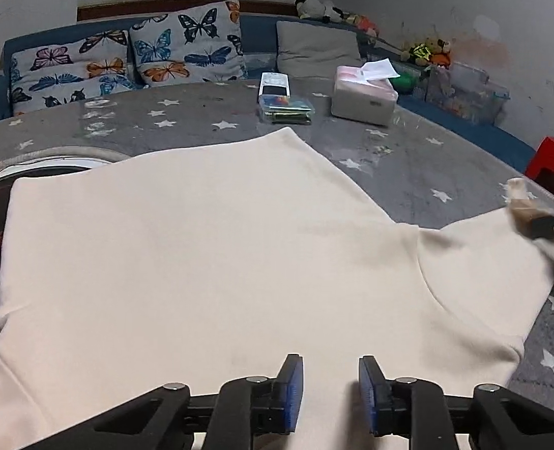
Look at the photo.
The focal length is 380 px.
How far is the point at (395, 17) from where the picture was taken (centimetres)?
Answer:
Its depth is about 237.3 cm.
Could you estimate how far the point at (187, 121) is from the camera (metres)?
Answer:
It's 0.438 m away.
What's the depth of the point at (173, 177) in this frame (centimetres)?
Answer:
Somewhere near 30.7 cm.
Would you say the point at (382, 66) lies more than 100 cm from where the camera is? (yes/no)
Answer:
No.
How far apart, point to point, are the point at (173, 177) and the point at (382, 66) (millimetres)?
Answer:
It comes to 390 mm.
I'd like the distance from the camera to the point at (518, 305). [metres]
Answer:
Approximately 0.214 m.
